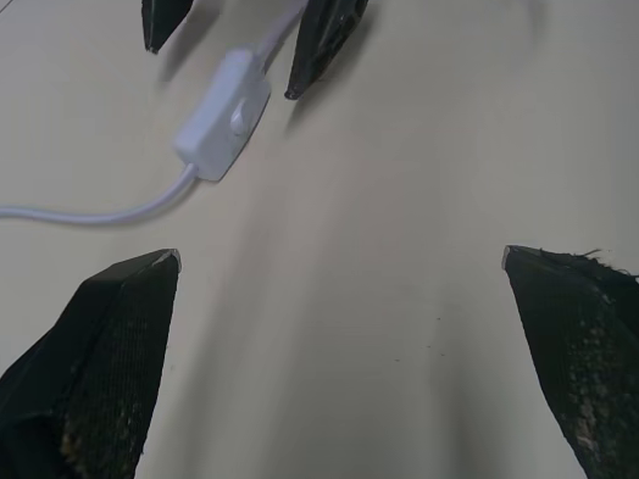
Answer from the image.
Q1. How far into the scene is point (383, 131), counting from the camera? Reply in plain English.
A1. Estimated at 20 cm.

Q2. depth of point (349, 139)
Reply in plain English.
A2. I'd say 20 cm.

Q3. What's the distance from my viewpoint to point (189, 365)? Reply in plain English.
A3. Looks like 17 cm.

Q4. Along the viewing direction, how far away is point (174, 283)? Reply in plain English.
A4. 10 cm.

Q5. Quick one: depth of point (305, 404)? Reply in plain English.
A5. The depth is 16 cm.

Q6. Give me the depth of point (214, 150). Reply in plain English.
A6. The camera is 19 cm from point (214, 150).

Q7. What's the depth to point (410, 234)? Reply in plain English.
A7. 18 cm.

